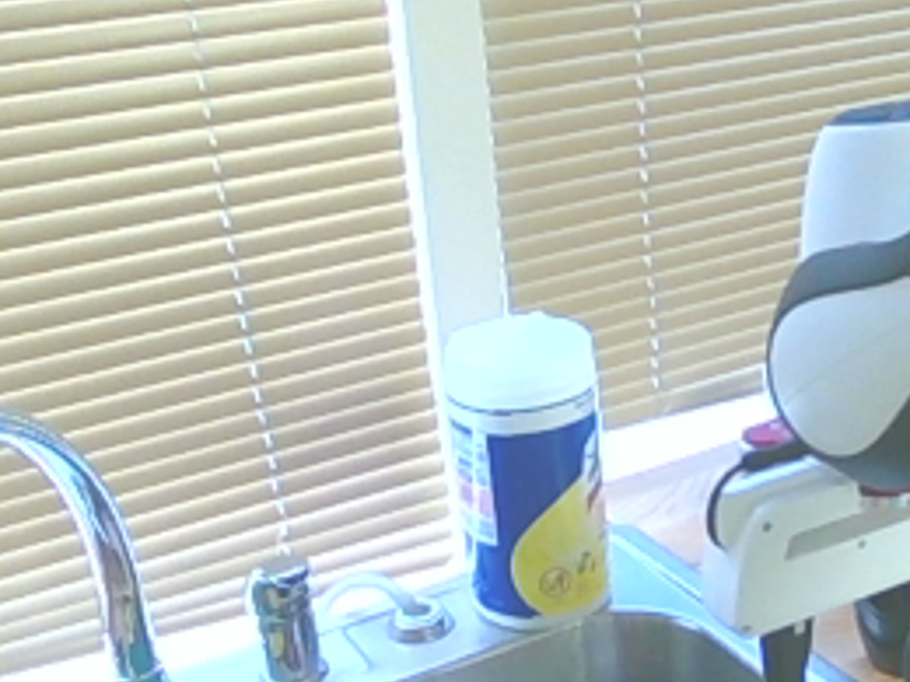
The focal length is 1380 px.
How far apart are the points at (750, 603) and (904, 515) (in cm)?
10.2
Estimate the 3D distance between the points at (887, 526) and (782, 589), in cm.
6.9
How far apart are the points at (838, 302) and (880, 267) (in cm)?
2.3
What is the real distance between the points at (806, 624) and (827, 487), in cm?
8.2
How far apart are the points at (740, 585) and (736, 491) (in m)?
0.047
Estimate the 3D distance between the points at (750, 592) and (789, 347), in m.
0.176
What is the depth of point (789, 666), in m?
0.735
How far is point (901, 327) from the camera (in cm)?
51.8
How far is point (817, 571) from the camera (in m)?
0.709
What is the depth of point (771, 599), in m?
0.700
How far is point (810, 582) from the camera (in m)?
0.710
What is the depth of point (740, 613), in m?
0.693
